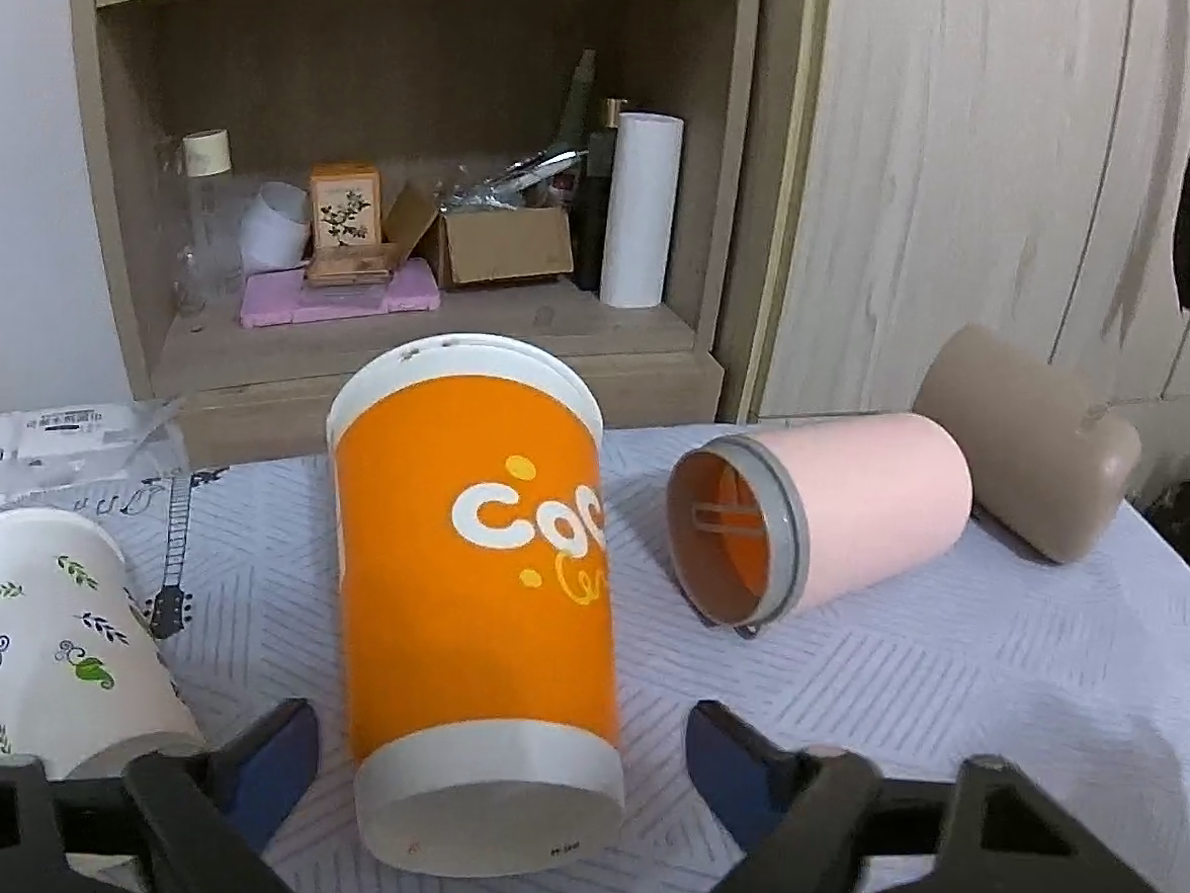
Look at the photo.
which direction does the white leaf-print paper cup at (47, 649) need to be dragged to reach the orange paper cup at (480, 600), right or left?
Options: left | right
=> right
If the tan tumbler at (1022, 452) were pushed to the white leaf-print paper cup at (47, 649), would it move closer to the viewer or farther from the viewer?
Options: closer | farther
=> closer
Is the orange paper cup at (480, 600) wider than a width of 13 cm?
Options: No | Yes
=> No
